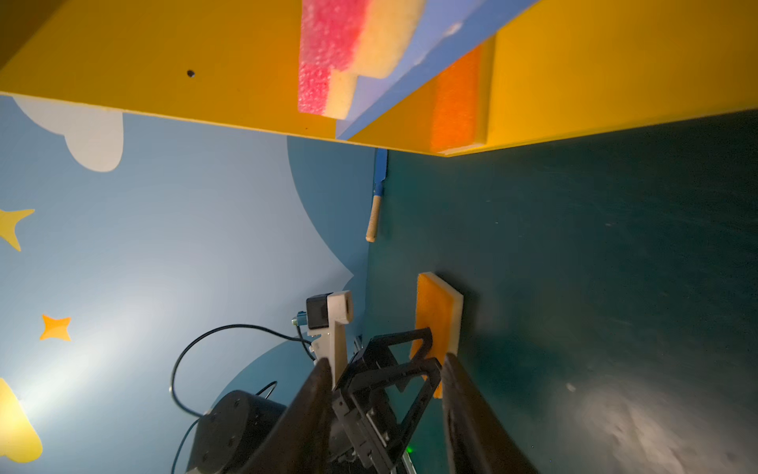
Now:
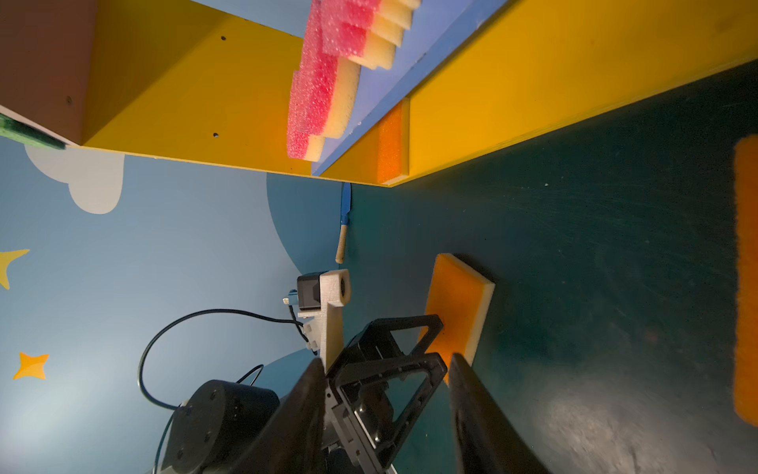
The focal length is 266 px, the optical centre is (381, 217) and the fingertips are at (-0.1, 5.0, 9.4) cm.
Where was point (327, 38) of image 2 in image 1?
out of view
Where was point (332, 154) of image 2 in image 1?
[369, 109]
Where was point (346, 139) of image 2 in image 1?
[395, 87]
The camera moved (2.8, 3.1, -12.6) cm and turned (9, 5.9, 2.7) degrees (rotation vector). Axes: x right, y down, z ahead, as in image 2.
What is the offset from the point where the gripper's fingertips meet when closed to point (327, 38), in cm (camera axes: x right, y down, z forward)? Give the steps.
Match in image 1: out of view, so can't triangulate
Estimated depth ~ 17.8 cm
Right of the camera ~ -3.7 cm
Down from the camera ~ -11.2 cm
Offset = (right, down, depth) - fingertips = (-3.7, -11.2, 17.8) - (-0.1, 5.0, 9.4) = (-3.6, -16.2, 8.4) cm
Is that point where the fingertips would close? no
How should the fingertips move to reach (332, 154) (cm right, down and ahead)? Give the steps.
Match in image 1: (369, 109)
Lens distortion: small
Without the rotation = (369, 109) rotated by (-9, -5.9, -2.7) degrees = (339, 156)
Shift in x = 339 - 332 = 7 px, too small to triangulate
Estimated depth ~ 29.7 cm
Right of the camera ~ -5.5 cm
Down from the camera ~ -6.6 cm
Offset = (right, down, depth) - fingertips = (-5.5, -6.6, 29.7) - (-0.1, 5.0, 9.4) = (-5.4, -11.6, 20.3) cm
Is that point where the fingertips would close? no
